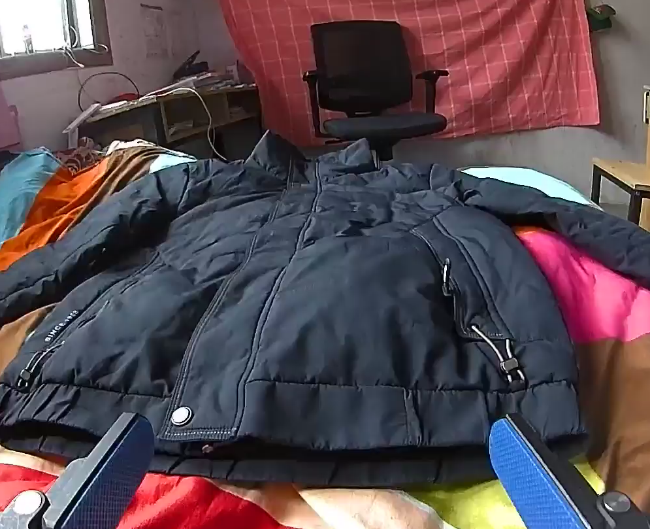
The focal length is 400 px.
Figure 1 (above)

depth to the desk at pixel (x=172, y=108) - 44.6 in
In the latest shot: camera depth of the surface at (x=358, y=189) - 24.6 in
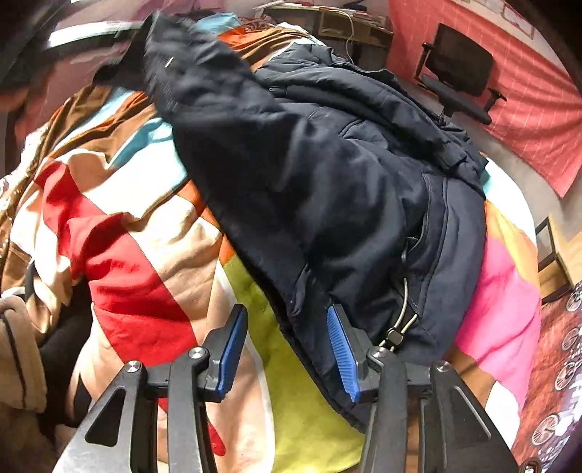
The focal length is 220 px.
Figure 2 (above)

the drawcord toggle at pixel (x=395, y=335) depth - 5.5 in
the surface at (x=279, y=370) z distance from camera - 6.3 in
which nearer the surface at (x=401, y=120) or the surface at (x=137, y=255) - The surface at (x=137, y=255)
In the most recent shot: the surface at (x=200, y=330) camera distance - 6.6 in
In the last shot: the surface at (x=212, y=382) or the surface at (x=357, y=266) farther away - The surface at (x=357, y=266)
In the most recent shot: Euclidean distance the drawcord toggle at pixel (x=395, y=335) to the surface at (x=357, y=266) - 2.3 in
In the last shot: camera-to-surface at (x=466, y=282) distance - 5.9 in
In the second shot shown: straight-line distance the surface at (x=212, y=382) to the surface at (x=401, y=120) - 13.9 in
